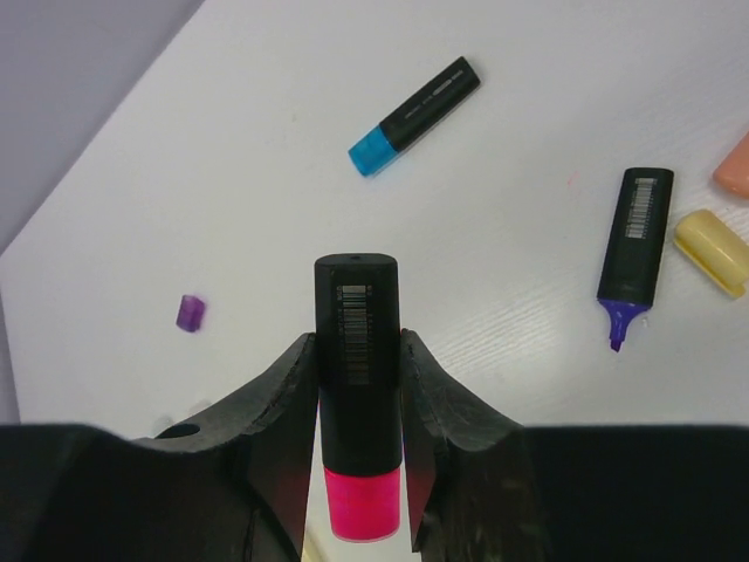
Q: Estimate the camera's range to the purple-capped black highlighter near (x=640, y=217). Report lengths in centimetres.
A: 24.3
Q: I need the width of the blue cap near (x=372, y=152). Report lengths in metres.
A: 0.030
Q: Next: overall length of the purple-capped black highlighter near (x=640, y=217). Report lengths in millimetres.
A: 98
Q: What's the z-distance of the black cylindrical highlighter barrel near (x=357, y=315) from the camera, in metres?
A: 0.133
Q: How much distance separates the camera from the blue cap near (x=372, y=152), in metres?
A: 0.337
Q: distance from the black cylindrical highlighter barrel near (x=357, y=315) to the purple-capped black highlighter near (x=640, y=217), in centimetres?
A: 18.7
